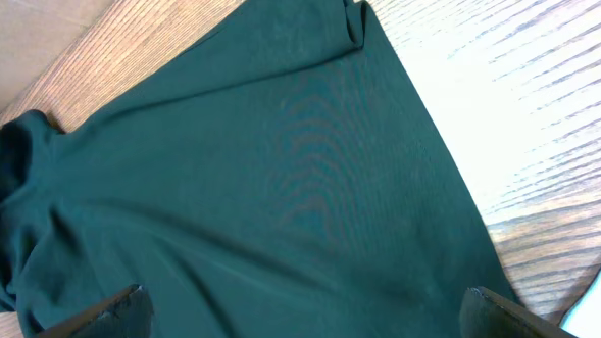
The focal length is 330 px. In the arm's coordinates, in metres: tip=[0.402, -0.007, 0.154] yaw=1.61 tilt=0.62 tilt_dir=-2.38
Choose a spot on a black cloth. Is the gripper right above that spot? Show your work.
Black cloth: at (252, 190)
Going straight down, the gripper lands at: (401, 234)
Error right in the image ≈ -0.133 m
Error up in the image ≈ 0.031 m
Image right, in the arm's axes = (cos(yaw), sin(yaw)) = (cos(1.61), sin(1.61)) = (-0.039, 0.999)
Image up, in the arm's axes = (-sin(yaw), cos(yaw)) = (-0.999, -0.039)
Move = error right × image right + error up × image up = -0.133 × (-0.039, 0.999) + 0.031 × (-0.999, -0.039) = (-0.026, -0.134) m
New position = tip + move = (0.402, -0.007) + (-0.026, -0.134) = (0.376, -0.141) m
Length of the move = √((-0.026)² + (-0.134)²) = 0.136 m
Lined up (within 0.02 m)? 0.136 ≥ 0.02, so no
